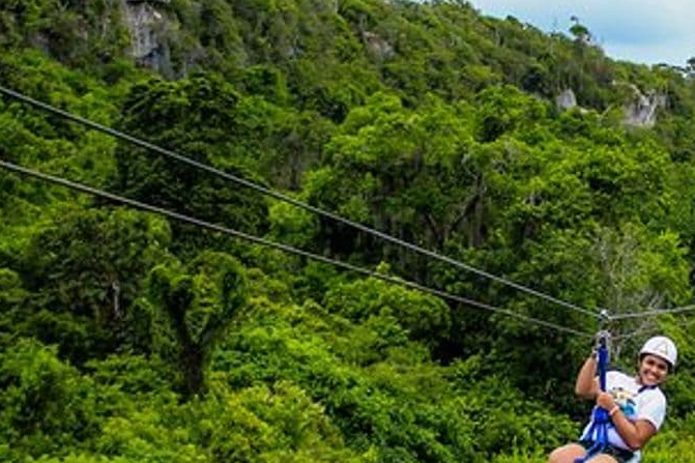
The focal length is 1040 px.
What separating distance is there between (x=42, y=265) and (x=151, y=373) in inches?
124

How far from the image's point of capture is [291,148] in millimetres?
37796

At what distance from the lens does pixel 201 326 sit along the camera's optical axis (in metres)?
17.5

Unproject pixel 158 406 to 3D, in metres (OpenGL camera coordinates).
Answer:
(-2.97, -2.78, -16.84)

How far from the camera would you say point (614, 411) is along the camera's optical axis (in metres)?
5.31

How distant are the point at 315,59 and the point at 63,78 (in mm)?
18452

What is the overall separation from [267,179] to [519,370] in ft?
48.2

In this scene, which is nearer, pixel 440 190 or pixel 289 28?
pixel 440 190

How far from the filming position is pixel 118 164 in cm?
2446

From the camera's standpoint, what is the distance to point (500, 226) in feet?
88.4

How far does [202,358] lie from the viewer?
17530 millimetres

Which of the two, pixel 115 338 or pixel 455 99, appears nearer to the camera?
pixel 115 338

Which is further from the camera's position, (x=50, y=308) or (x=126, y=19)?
(x=126, y=19)

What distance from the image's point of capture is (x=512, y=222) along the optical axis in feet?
85.9

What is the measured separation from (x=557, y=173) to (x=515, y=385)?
23.9ft

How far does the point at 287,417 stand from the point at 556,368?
24.9 ft

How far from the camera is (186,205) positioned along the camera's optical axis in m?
22.9

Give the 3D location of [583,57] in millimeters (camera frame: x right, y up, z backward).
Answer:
(17774, 13133, -78014)

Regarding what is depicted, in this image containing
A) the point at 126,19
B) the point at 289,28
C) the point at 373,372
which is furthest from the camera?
the point at 289,28

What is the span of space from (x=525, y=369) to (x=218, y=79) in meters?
9.94

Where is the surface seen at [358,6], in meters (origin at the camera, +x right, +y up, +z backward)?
(0.77, 14.00, -66.11)

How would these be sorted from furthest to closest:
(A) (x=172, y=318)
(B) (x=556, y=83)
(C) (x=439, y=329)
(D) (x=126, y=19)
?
(B) (x=556, y=83) > (D) (x=126, y=19) > (C) (x=439, y=329) > (A) (x=172, y=318)

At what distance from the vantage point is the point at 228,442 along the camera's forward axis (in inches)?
641
